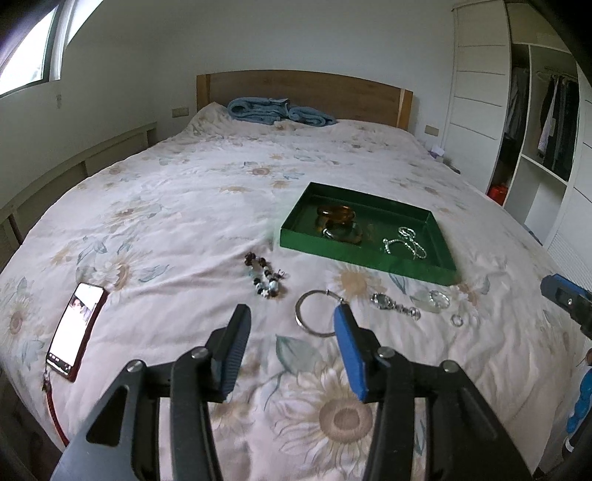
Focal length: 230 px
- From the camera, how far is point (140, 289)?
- Somewhere near 26.6 cm.
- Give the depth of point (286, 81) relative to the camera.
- It's about 144.2 cm away.
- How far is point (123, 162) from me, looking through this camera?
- 67.3 cm, roughly.
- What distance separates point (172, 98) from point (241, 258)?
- About 204.1 cm, straight-line.
